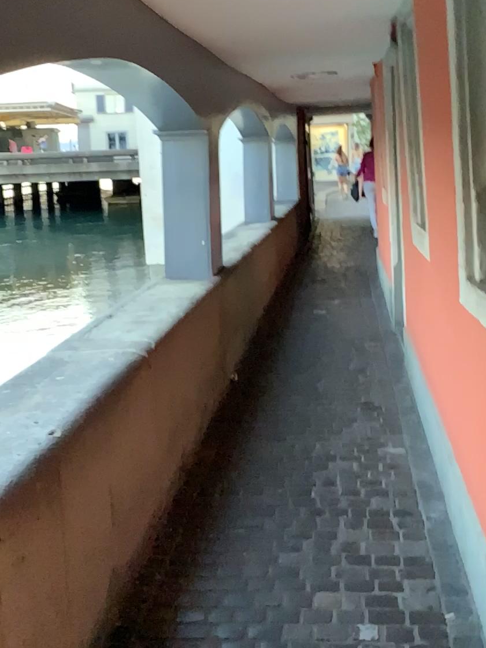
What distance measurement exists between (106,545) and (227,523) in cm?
76

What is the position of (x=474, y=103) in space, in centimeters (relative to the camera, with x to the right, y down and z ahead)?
(72, -68, 281)

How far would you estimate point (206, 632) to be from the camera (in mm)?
2785

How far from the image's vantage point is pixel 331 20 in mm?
4324

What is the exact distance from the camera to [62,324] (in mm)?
3969

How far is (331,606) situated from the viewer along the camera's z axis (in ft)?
9.47

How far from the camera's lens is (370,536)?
11.0 ft

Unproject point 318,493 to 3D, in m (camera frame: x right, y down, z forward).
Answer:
(0.30, 0.67, 3.77)

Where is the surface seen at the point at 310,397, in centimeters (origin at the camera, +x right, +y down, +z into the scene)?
(36, 39, 504)

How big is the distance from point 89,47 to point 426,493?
2118mm

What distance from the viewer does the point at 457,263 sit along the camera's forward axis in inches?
124

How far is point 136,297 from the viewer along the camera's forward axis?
449 centimetres

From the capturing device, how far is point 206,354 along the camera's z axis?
15.0 feet

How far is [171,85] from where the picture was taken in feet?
14.0

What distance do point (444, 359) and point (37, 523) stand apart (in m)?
1.80
